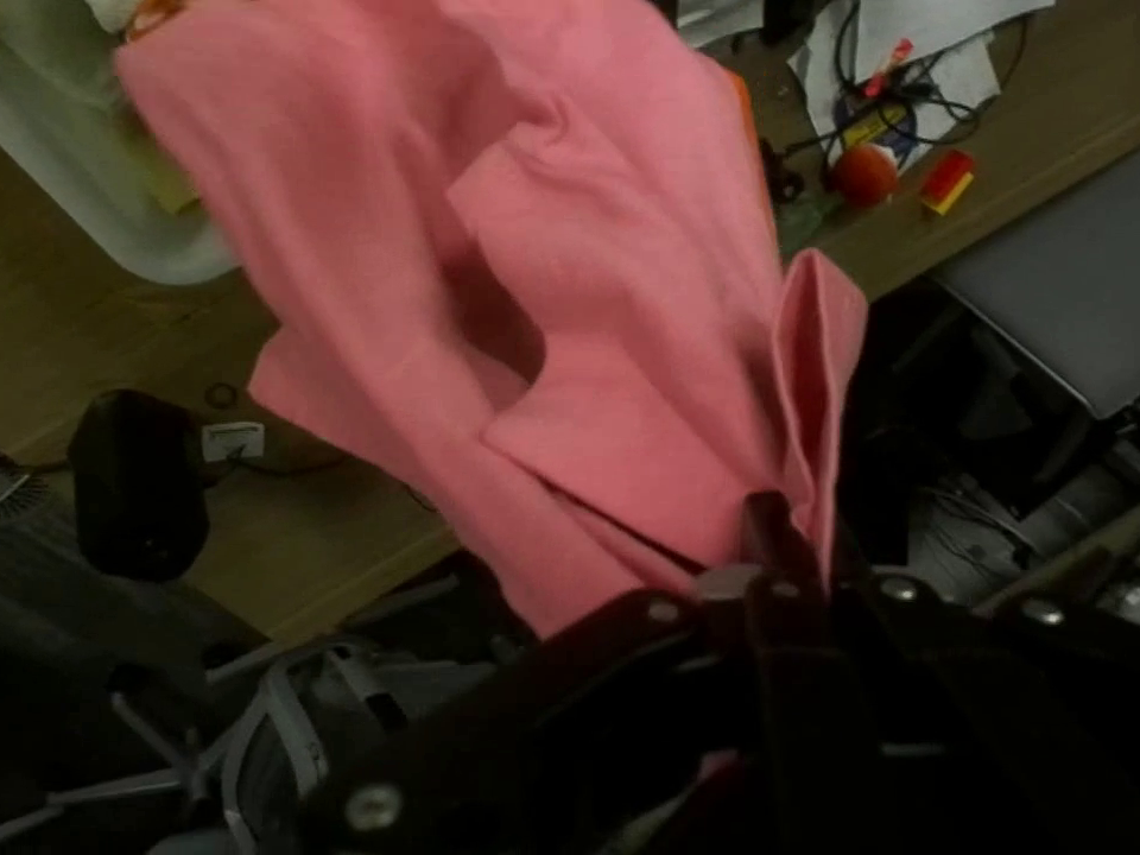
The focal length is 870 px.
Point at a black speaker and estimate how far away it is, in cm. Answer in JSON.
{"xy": [137, 486], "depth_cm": 85.5}
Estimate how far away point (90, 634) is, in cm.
216.1
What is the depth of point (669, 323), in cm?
17.9
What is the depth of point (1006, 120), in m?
1.200
